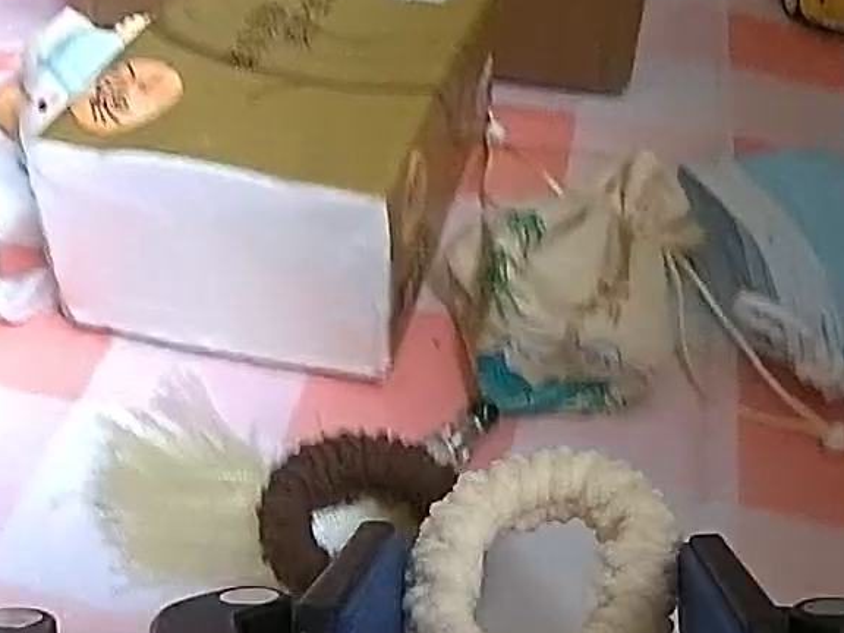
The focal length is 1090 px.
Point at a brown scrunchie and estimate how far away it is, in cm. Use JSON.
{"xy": [343, 488], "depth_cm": 23.0}
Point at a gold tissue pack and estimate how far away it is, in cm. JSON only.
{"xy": [277, 131], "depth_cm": 25.5}
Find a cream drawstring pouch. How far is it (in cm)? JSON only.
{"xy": [582, 280], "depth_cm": 27.4}
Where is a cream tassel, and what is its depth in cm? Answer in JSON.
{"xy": [170, 488], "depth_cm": 23.9}
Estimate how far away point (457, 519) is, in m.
0.146
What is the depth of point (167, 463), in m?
0.245
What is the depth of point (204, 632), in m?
0.090
